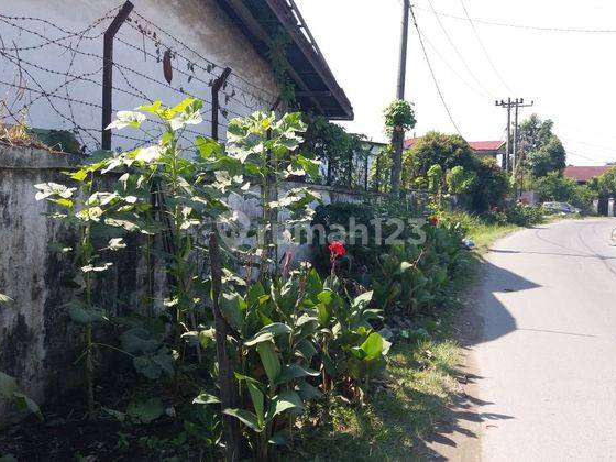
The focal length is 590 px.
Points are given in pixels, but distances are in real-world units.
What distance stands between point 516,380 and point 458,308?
341 centimetres

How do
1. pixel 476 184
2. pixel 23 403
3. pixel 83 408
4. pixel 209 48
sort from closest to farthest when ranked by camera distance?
pixel 23 403, pixel 83 408, pixel 209 48, pixel 476 184

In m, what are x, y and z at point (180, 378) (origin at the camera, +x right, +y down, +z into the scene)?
(-0.82, 0.96, 3.82)

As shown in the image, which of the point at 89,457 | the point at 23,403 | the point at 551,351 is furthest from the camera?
the point at 551,351

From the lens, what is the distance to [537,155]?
61.5 meters

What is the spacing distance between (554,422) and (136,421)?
3.08 metres

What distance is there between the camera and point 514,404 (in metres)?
4.91

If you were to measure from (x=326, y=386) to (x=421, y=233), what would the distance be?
5.60 metres

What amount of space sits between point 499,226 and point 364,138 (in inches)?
882

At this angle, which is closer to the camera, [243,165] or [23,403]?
[23,403]

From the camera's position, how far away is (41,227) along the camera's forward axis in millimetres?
3707

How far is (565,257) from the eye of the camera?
17.2 meters

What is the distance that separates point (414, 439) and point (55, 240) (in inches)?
109

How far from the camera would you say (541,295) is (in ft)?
34.0

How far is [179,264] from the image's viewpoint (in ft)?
12.2

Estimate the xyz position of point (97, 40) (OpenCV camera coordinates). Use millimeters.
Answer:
(-2615, -2372, 7369)

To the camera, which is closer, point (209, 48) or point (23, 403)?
point (23, 403)

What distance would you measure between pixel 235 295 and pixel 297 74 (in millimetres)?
6764

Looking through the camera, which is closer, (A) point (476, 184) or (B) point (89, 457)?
(B) point (89, 457)

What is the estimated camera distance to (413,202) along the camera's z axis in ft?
48.3

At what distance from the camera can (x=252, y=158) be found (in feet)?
14.2

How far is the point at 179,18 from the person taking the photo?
8096mm

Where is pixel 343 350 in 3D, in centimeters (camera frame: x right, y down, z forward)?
(27, 90, 442)
